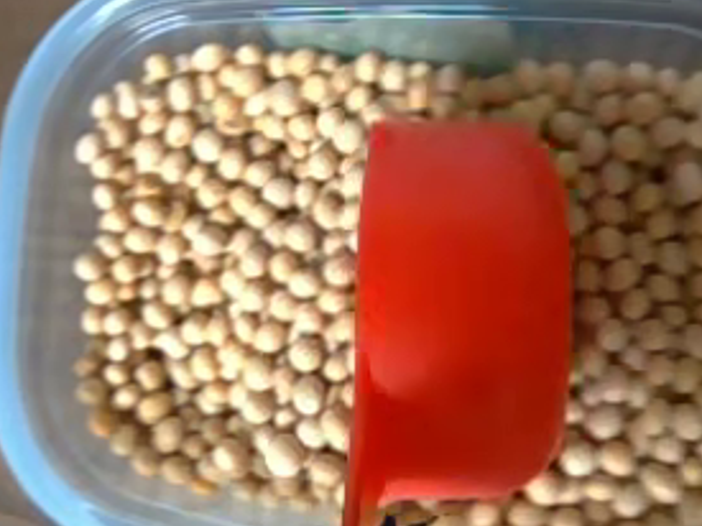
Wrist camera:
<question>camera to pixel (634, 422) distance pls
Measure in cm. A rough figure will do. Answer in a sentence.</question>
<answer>The range from the camera to pixel (634, 422) is 15 cm.</answer>
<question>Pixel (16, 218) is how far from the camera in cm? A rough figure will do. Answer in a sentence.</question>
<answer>The distance from the camera to pixel (16, 218) is 17 cm.</answer>
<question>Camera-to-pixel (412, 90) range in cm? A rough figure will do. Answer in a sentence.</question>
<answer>The picture puts pixel (412, 90) at a depth of 17 cm.</answer>
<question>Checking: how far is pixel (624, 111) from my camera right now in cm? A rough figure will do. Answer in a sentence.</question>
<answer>Pixel (624, 111) sits 16 cm from the camera.</answer>
